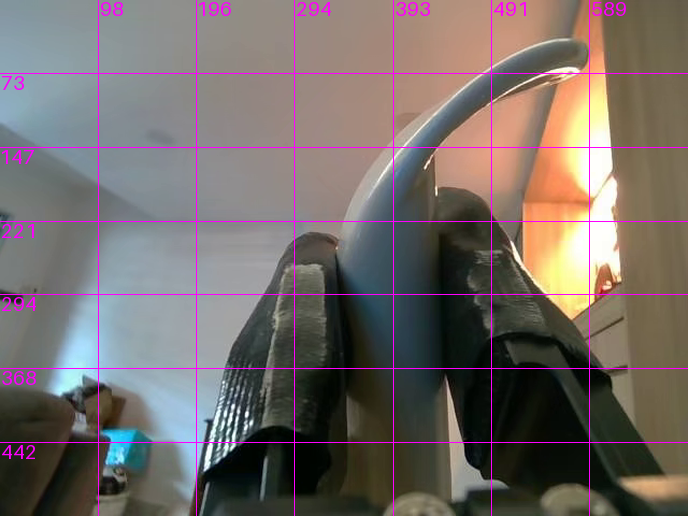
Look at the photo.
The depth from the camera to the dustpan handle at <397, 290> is 7.4 cm.
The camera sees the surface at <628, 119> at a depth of 86.4 cm.
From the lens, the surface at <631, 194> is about 82.0 cm away.
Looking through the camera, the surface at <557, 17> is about 125.2 cm away.
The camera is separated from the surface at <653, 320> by 75.7 cm.
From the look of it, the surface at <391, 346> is 7.6 cm from the camera.
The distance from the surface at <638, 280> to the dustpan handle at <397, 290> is 87.7 cm.
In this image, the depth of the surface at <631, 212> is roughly 80.9 cm.
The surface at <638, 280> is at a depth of 77.7 cm.
